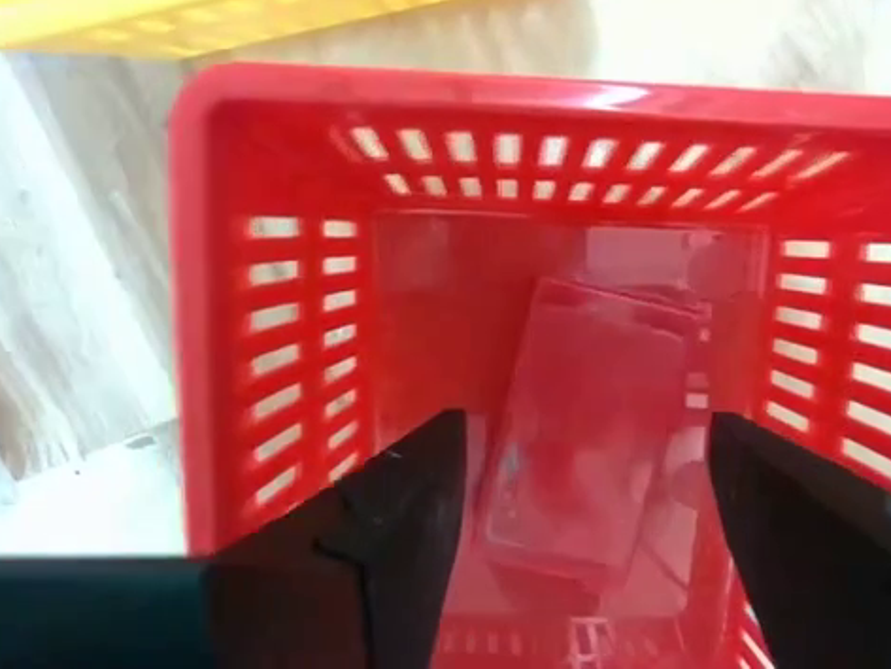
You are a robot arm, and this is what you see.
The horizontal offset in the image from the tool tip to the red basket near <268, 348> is 2 in left.
